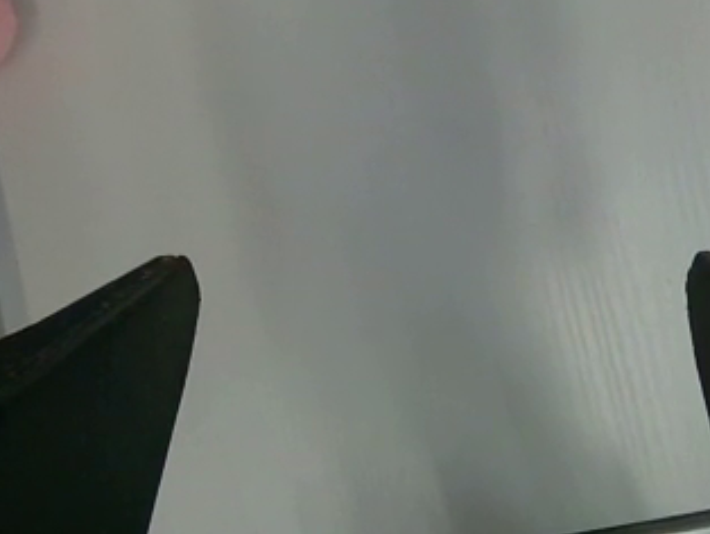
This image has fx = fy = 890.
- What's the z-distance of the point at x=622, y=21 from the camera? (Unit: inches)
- 14.1 in
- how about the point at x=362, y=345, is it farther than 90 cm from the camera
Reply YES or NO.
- NO
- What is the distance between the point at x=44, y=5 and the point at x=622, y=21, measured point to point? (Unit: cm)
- 25.7 cm
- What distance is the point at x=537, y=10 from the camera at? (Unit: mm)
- 362 mm
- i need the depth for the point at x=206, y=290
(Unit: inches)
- 15.9 in
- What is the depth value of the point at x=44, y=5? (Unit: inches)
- 15.7 in
